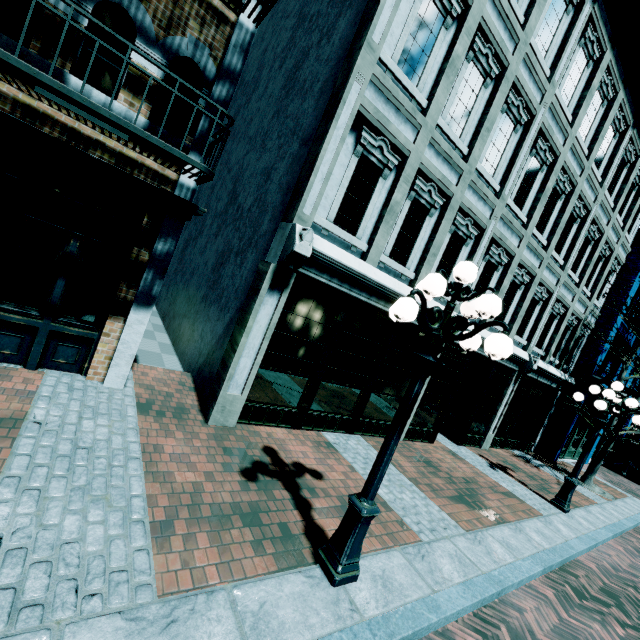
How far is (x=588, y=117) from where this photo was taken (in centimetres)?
956

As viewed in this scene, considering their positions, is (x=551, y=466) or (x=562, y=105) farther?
(x=551, y=466)

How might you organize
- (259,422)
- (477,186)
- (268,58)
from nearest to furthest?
1. (259,422)
2. (477,186)
3. (268,58)

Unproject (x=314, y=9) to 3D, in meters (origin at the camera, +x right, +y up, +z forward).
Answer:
(-0.14, 7.75, 7.99)

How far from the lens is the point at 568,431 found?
14.1 metres

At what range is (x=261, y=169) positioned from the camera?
770 cm

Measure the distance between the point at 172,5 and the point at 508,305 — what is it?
34.7 ft

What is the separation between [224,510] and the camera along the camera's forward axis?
12.6ft

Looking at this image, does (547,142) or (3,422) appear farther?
(547,142)

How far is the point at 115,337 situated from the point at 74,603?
3.93 meters

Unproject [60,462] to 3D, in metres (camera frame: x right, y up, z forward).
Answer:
(-2.86, -1.57, 3.52)

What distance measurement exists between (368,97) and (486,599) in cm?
774

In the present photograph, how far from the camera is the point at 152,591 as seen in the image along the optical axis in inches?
104

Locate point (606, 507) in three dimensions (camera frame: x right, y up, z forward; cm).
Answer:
(937, -613, 1047)

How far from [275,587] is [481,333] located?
26.5 feet

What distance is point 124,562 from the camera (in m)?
2.77

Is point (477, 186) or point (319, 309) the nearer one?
point (319, 309)

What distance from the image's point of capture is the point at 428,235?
739cm

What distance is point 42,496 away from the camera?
3.05m

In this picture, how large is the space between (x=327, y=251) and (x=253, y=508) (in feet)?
13.2

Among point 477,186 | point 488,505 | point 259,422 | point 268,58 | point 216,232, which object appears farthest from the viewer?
point 268,58

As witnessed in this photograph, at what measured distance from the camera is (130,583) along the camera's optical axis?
263 cm

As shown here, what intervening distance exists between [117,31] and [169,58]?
70cm
